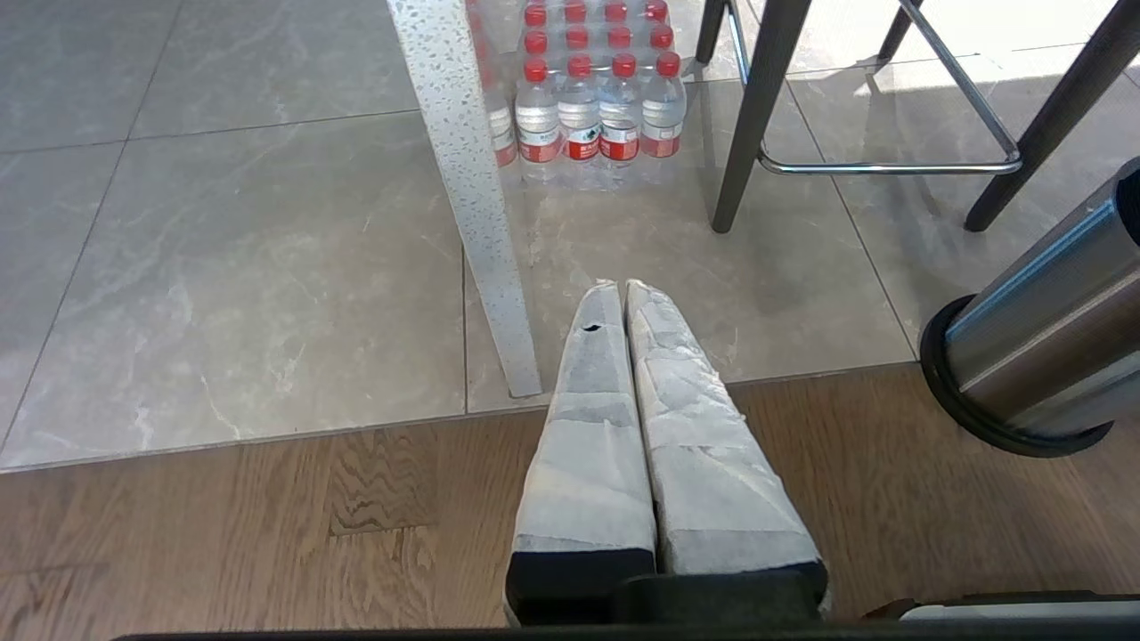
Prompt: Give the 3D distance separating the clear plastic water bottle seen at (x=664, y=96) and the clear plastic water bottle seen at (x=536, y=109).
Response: approximately 18.1cm

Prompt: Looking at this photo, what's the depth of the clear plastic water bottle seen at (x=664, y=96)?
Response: approximately 81.5cm

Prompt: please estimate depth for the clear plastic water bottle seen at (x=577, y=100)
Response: approximately 81.5cm

